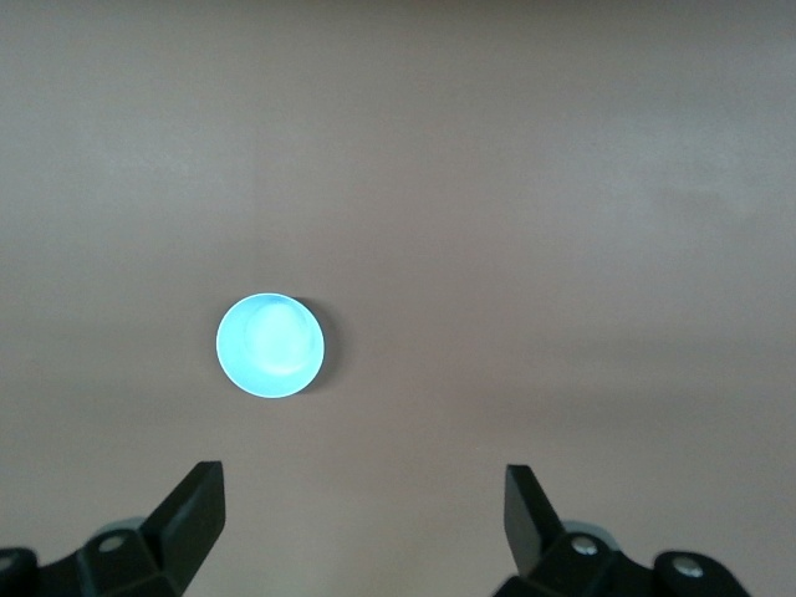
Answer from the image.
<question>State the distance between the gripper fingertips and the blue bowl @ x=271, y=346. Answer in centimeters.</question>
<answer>roughly 43.7 cm</answer>
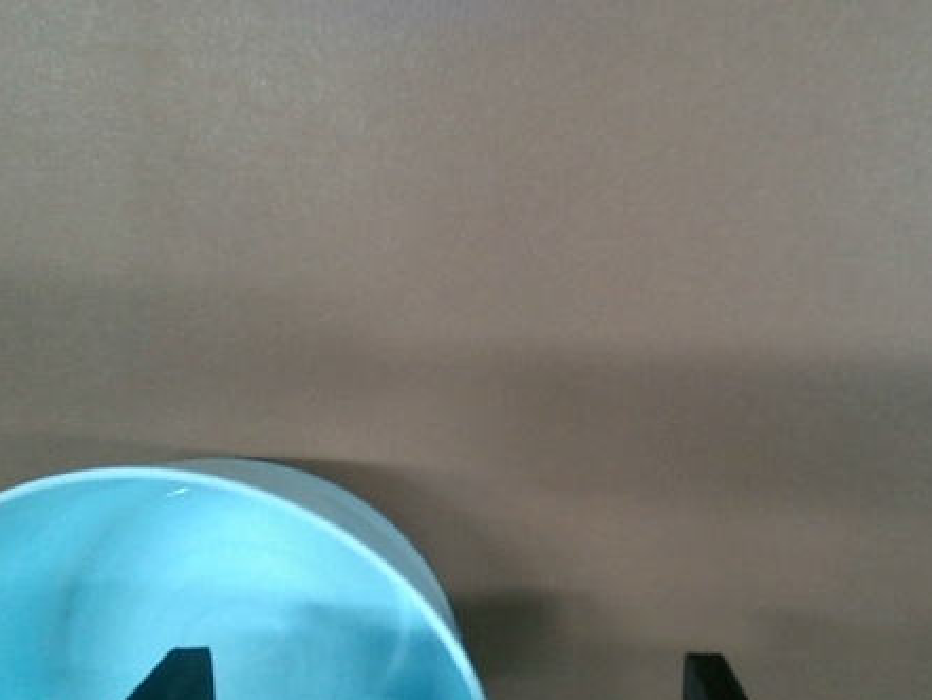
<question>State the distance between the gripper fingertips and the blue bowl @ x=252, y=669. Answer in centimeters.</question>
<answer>roughly 5.3 cm</answer>
